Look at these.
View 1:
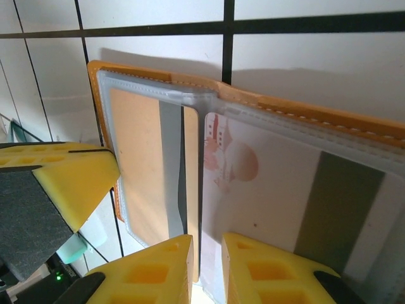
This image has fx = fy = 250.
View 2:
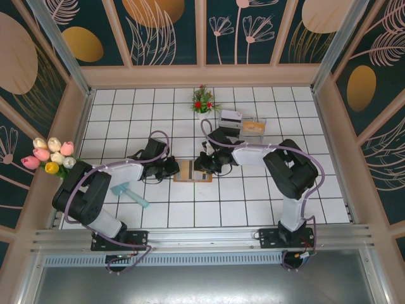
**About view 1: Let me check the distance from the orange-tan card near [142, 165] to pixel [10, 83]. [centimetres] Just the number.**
25.1

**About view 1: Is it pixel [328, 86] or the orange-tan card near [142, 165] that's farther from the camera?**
orange-tan card near [142, 165]

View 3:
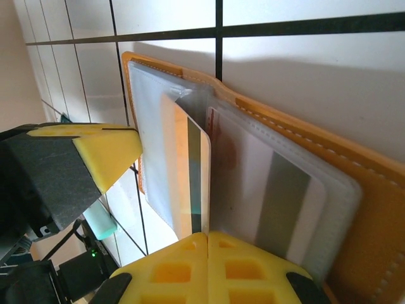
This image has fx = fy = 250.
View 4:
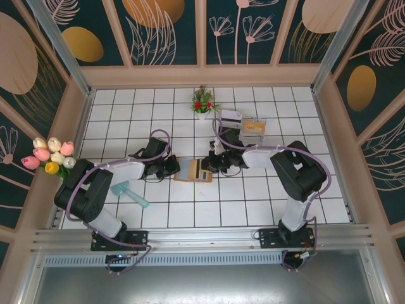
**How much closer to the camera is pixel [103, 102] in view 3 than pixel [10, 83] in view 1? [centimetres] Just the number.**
4.9

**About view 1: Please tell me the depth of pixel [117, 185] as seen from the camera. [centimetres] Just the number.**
16.9

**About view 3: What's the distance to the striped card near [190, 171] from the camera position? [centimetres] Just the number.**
10.0

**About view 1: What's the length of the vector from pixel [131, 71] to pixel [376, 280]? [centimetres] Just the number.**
11.8

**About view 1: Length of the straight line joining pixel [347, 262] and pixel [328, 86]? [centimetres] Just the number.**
4.6

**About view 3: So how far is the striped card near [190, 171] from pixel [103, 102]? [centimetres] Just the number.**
15.5

